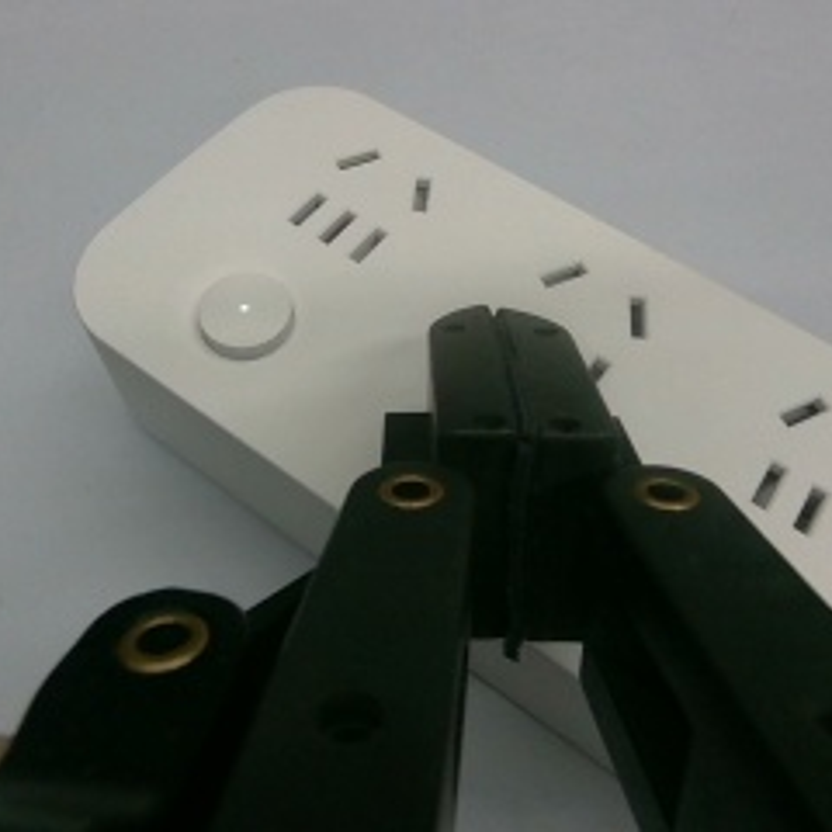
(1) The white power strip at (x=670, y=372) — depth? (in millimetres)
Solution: 111 mm
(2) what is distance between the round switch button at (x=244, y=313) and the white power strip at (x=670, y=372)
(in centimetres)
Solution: 6 cm
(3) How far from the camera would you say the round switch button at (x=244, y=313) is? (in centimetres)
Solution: 11 cm
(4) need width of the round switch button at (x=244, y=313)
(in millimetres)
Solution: 14 mm
